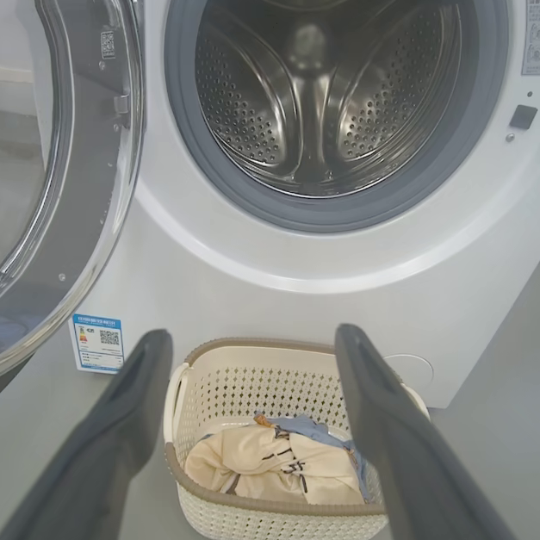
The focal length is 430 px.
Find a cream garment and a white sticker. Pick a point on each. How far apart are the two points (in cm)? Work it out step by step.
Cream garment: pixel (251, 463), depth ≈ 47.2 cm
White sticker: pixel (98, 334), depth ≈ 56.4 cm
Offset in the image plane ≈ 24.3 cm
Depth offset = 56.4 - 47.2 = 9.2 cm
Distance = sqrt(offset in the image plane^2 + depth offset^2) = sqrt(24.3^2 + 9.2^2) = 26.0 cm
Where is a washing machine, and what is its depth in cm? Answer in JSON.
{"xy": [209, 151], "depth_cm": 46.1}
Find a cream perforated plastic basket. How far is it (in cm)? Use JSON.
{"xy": [240, 379], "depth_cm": 58.1}
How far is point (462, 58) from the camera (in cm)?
41.5
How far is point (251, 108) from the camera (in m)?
0.521
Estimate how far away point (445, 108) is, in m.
0.448
